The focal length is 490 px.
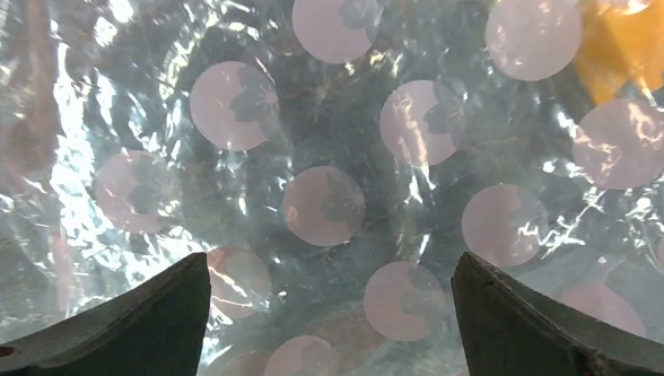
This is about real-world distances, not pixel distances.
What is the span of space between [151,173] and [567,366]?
163 mm

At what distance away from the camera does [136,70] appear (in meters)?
0.194

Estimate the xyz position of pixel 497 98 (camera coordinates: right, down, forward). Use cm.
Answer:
(6.3, -3.4, 18.7)

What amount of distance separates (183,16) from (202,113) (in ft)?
0.127

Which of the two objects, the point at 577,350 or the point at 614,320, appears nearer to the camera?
the point at 577,350

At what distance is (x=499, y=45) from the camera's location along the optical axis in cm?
18.4

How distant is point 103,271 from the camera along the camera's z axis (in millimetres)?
192

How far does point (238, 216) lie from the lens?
0.625 ft

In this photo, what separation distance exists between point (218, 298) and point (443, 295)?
0.088m

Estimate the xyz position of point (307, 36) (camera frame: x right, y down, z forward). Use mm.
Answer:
(-9, -58, 191)

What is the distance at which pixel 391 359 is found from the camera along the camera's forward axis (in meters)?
0.187

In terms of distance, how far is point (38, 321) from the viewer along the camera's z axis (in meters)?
0.193

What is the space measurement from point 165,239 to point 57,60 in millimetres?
83

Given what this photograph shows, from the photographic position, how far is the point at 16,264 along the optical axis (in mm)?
194

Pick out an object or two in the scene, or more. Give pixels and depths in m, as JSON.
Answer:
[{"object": "zip-top bag", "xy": [335, 103], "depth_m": 0.190}]

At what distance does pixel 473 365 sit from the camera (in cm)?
12.6

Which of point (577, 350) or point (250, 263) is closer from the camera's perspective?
point (577, 350)
